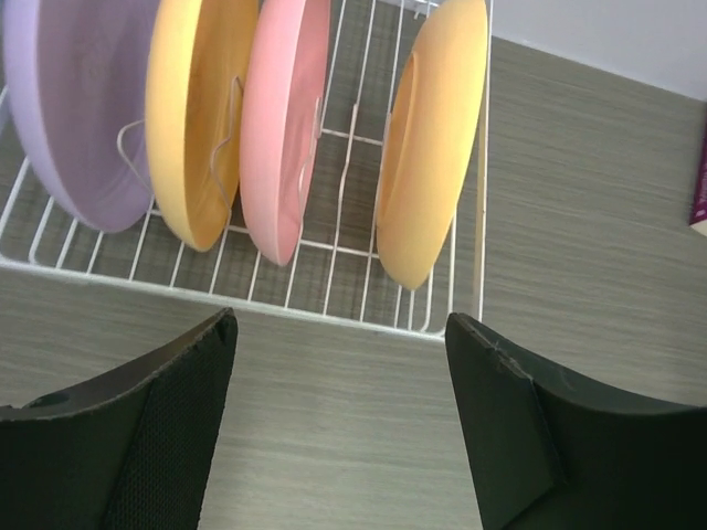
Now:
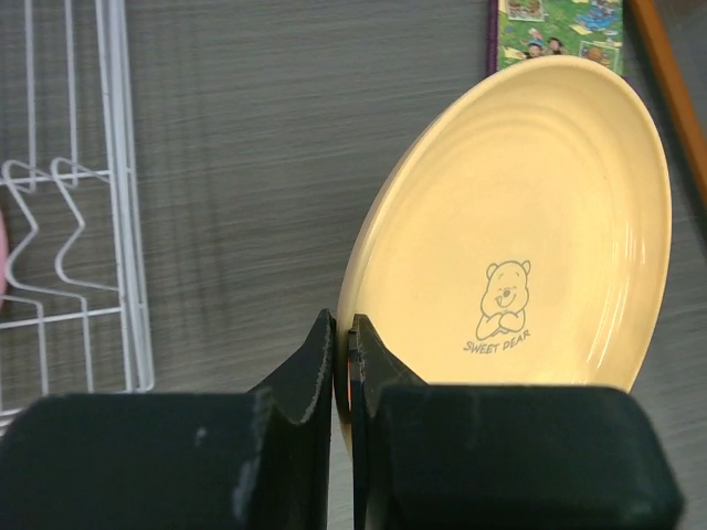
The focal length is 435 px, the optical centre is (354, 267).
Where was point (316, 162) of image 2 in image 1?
[554, 215]
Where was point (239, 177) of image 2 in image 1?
[493, 205]
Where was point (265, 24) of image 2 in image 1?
[535, 97]
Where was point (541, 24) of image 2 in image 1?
out of view
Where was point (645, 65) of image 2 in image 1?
out of view
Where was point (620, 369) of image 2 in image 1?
out of view
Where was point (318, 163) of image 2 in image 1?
[555, 217]
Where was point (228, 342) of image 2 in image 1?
hidden
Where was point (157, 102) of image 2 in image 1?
hidden
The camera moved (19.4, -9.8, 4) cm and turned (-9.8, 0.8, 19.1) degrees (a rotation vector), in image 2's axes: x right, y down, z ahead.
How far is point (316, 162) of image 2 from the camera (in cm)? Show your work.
Same point in image 1: (554, 215)
Lens distortion: small
Without the rotation = (554, 215) rotated by (9.8, -0.8, -19.1) degrees = (515, 74)
Parallax in x = 515 - 316 = 199 px
Pixels from centre = 515 - 354 = 161 px
Depth = (focal length * move right - pixels from centre * move ahead) / parallax = (435 * 19.4 - 161 * 4) / 199 = (8439 - 644) / 199 = 7795 / 199 = 39.2 cm
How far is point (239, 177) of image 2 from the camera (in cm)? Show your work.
Same point in image 1: (493, 205)
Lens distortion: small
Without the rotation = (493, 205) rotated by (9.8, -0.8, -19.1) degrees = (451, 84)
Parallax in x = 451 - 239 = 212 px
Pixels from centre = 451 - 354 = 97 px
Depth = (focal length * move right - pixels from centre * move ahead) / parallax = (435 * 19.4 - 97 * 4) / 212 = (8439 - 388) / 212 = 8051 / 212 = 38.0 cm
